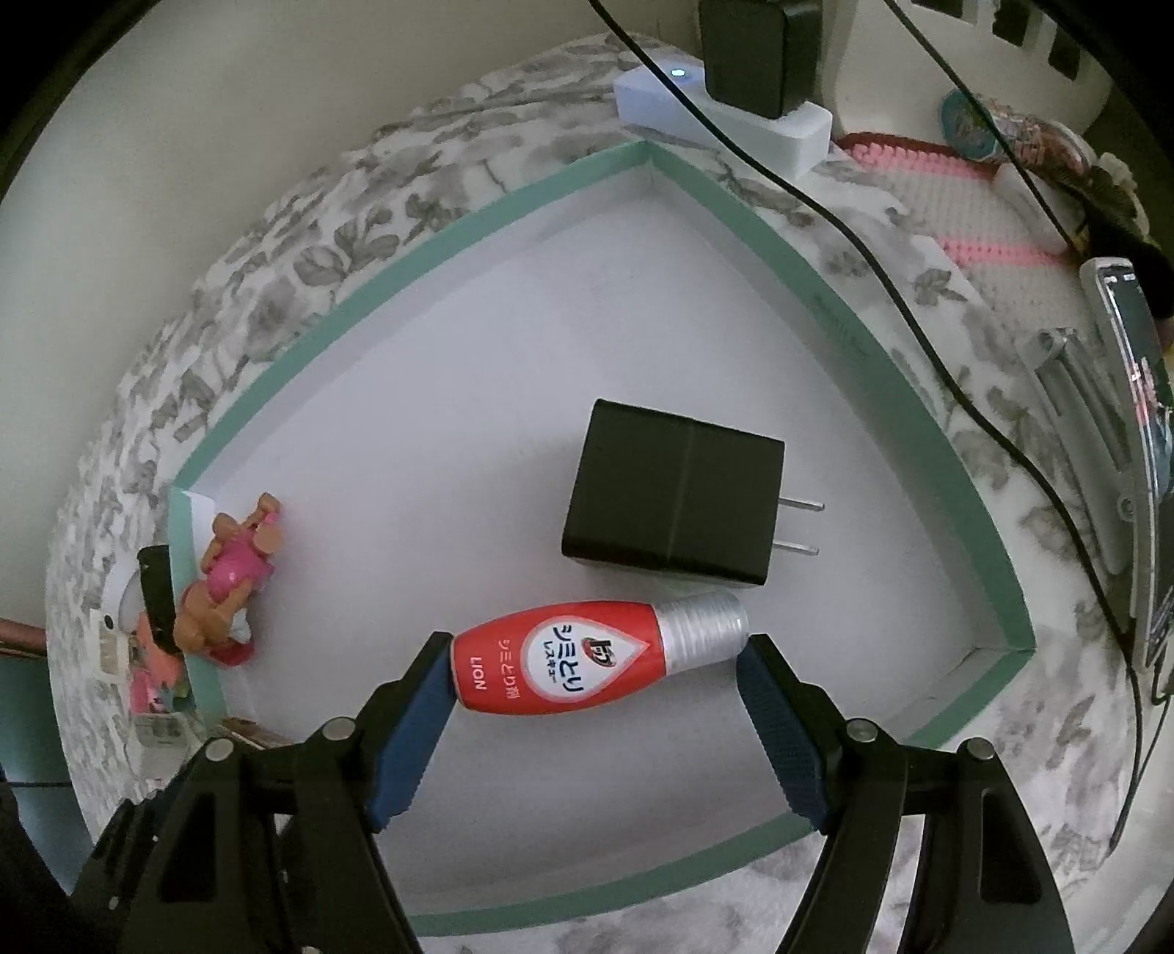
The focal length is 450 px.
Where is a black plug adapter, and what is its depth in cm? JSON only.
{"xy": [670, 494], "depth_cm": 11.0}
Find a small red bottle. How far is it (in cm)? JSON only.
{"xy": [564, 657], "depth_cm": 10.2}
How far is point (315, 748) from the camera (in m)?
0.065
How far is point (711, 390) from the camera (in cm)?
14.0
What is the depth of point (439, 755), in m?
0.134
